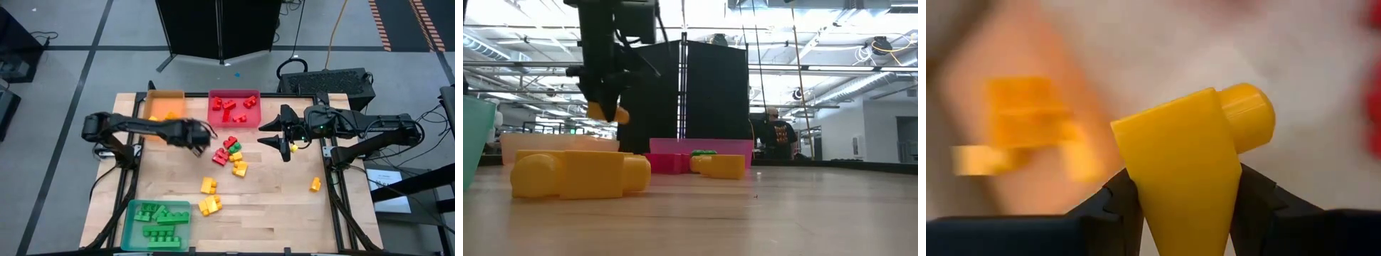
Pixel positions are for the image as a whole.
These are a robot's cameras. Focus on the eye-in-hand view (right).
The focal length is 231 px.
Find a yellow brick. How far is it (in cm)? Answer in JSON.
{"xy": [1192, 152], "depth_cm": 7.8}
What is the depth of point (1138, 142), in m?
0.08
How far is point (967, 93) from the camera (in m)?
0.27
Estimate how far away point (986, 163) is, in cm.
22.3
